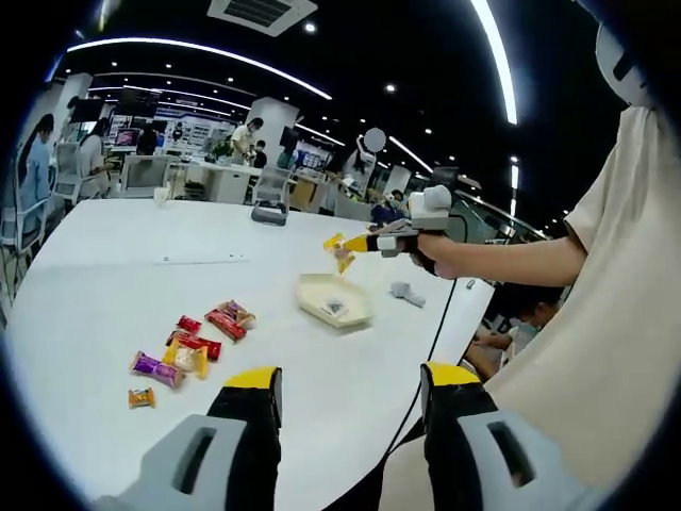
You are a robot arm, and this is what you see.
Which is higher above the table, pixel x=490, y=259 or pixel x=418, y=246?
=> Pixel x=490, y=259
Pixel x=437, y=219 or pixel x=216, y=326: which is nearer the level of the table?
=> Pixel x=216, y=326
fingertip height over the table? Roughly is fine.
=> 0.21 m
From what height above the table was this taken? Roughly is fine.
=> 0.30 m
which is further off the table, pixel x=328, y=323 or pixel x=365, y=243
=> Pixel x=365, y=243
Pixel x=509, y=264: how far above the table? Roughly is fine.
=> 0.29 m
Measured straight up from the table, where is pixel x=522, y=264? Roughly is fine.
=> 0.30 m
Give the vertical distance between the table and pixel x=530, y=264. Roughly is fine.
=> 0.30 m
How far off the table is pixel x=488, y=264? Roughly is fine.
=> 0.27 m
